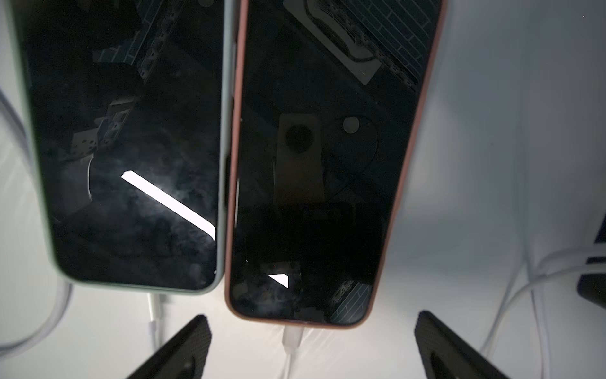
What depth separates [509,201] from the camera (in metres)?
0.11

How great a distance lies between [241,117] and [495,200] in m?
0.13

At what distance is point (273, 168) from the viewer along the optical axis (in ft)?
0.31

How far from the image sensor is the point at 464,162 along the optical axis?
0.11 metres

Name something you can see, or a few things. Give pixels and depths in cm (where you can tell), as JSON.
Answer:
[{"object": "pink-cased phone", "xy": [316, 165]}, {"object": "green-cased phone", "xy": [129, 148], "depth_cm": 8.9}, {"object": "white charging cable plug", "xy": [293, 336]}]

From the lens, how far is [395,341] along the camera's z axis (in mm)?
125

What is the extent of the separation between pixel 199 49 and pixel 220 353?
0.461 ft

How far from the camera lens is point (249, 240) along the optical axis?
0.10 m

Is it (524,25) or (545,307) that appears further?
(545,307)

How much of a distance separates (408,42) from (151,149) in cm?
11.4

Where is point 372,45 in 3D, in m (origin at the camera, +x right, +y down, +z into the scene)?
(0.028, -0.055, 0.090)

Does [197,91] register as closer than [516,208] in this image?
Yes

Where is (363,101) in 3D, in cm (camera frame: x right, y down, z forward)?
(2.6, -3.5, 9.3)

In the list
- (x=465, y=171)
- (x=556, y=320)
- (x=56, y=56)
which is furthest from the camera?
(x=556, y=320)

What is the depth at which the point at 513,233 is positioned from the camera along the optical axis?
115 millimetres

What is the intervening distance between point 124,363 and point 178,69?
0.15 m

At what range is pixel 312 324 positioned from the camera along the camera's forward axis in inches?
4.39

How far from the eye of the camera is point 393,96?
0.09 metres
